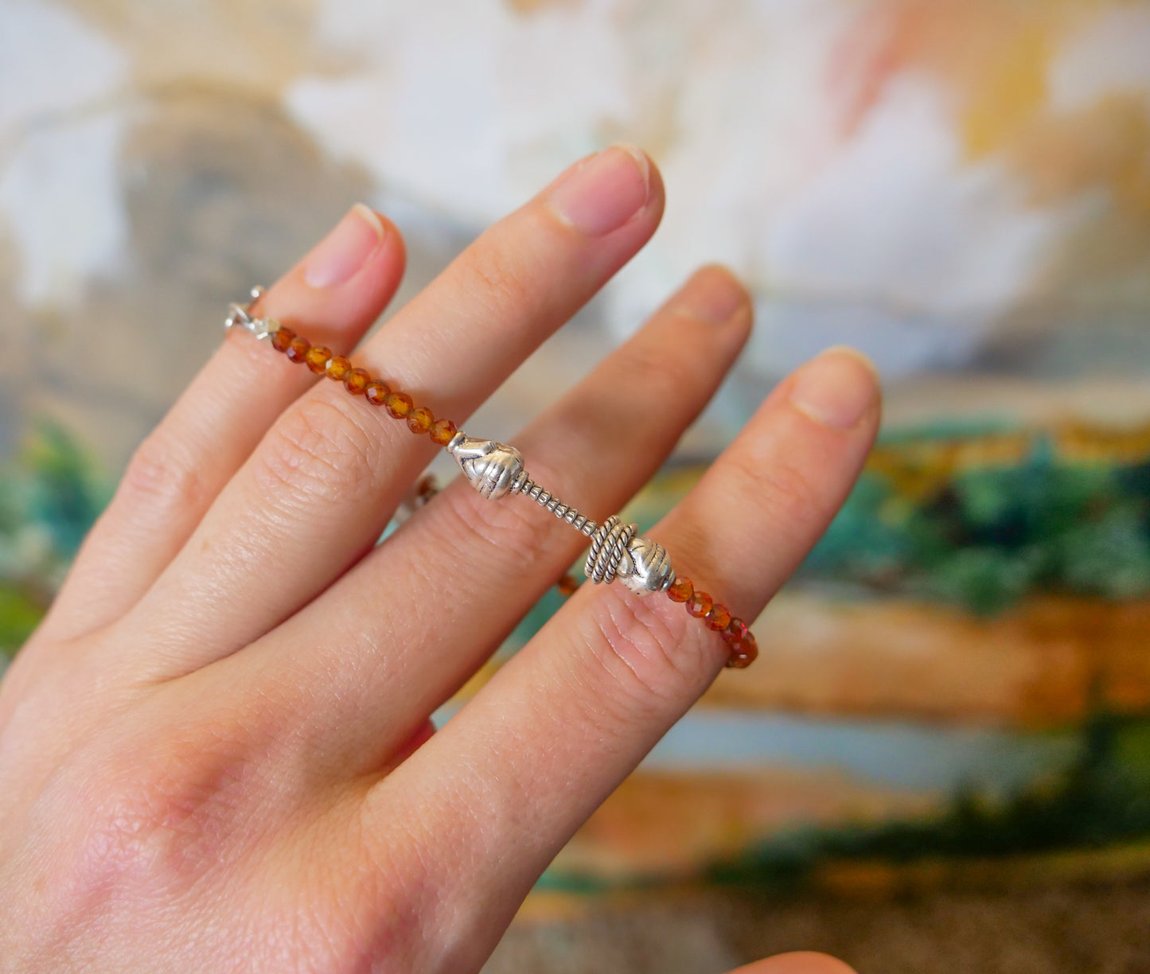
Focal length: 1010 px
Estimate how far from the lens the silver bead located at (486, 464) is. Tell me briefly.
About 4.2 inches.

What is the true length of the beaded bracelet located at (514, 476), not its size in pixels? Tell me briefly.
Roughly 2.7 inches at its longest.

What's the camera depth reading for the beaded bracelet located at (514, 476)? Tell me briefly.
4.3 inches from the camera.

